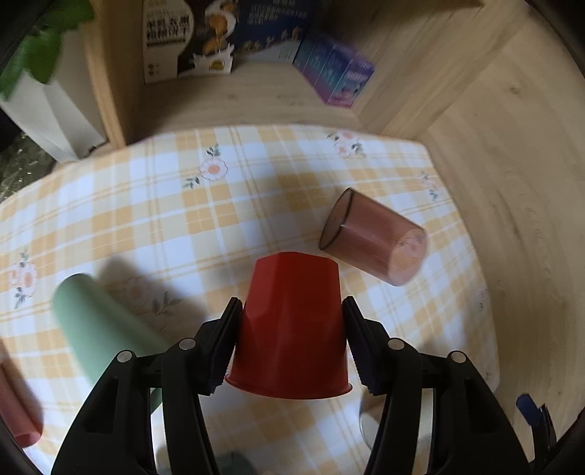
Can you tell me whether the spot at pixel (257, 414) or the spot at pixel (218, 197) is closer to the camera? spot at pixel (257, 414)
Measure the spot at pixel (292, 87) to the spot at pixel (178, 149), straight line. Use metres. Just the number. 0.291
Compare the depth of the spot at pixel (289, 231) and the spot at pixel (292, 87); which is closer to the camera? spot at pixel (289, 231)
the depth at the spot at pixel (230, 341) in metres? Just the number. 0.090
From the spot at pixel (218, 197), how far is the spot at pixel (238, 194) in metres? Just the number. 0.022
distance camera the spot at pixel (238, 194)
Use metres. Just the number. 0.222
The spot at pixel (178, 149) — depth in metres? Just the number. 0.218
